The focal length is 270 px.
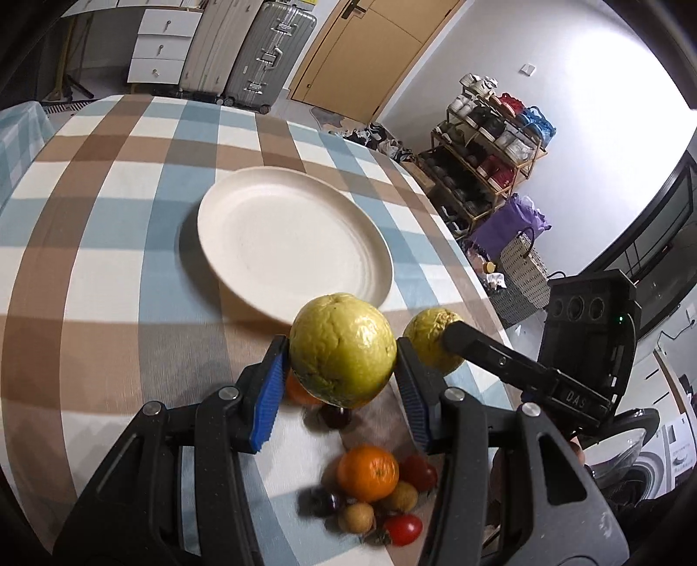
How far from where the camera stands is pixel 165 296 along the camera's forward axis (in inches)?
6.63

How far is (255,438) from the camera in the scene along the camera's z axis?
6.4 cm

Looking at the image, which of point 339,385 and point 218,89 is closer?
point 339,385

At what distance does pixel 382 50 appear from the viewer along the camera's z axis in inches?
67.94

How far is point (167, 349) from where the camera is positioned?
0.148 m

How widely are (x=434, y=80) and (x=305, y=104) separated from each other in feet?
3.924

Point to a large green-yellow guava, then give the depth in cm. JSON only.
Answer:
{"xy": [343, 346], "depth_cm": 9.5}

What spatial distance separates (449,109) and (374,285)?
176.3 centimetres

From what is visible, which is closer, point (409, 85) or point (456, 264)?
point (456, 264)

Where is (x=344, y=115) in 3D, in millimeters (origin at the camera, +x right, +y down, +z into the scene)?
(26, -1513, 2272)

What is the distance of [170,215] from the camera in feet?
0.688

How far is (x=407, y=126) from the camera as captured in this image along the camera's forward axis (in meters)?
2.164

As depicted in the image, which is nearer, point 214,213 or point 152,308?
point 152,308

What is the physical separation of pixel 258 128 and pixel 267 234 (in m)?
0.254

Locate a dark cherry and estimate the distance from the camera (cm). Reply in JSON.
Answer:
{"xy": [336, 416], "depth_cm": 16.4}

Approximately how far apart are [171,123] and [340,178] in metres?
0.280

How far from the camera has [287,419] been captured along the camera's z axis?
16.4 cm

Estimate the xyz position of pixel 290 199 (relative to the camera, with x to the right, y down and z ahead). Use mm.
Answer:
(-59, -84, 297)

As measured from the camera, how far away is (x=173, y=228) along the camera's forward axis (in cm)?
20.4
